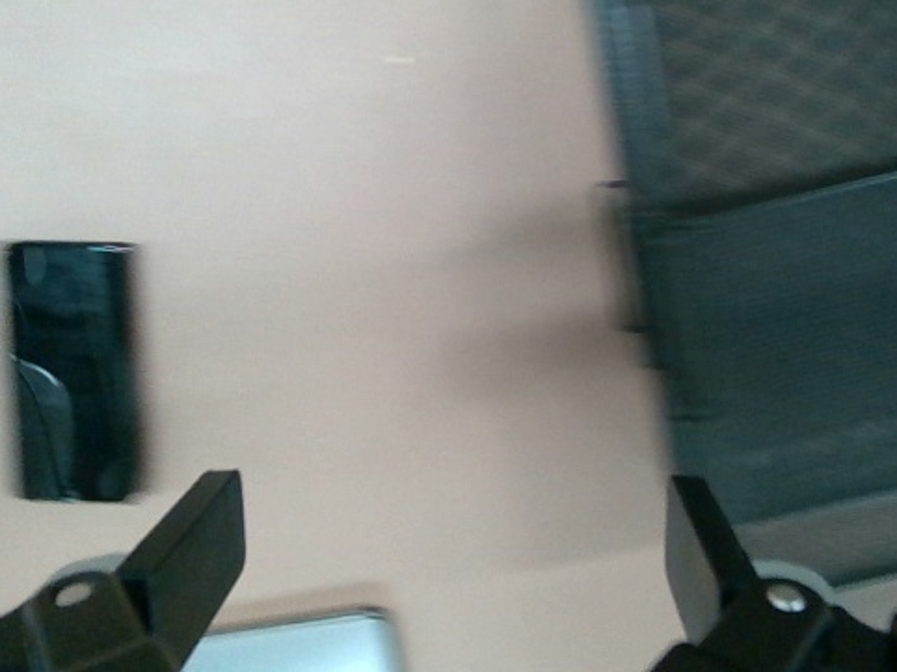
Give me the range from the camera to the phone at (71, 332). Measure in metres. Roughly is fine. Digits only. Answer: 0.42
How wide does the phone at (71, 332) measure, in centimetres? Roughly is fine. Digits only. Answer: 7
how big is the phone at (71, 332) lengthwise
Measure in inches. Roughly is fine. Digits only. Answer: 6
